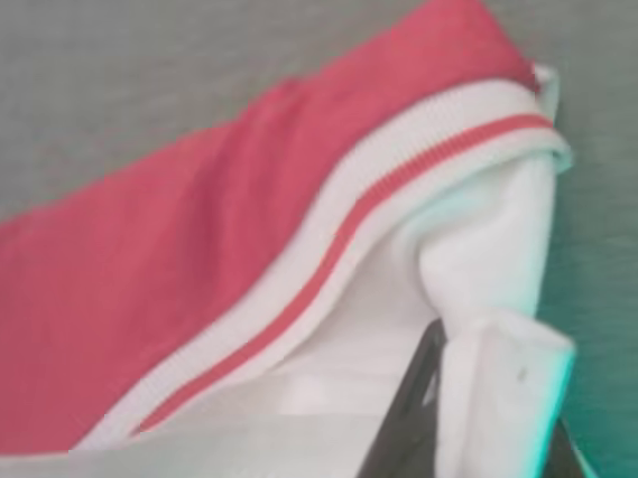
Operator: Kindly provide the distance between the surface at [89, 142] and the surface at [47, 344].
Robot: I'd say 2.4 inches.
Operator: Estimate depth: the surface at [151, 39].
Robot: It's 7.4 inches away.
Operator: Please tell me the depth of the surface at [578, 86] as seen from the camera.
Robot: 5.2 inches from the camera.
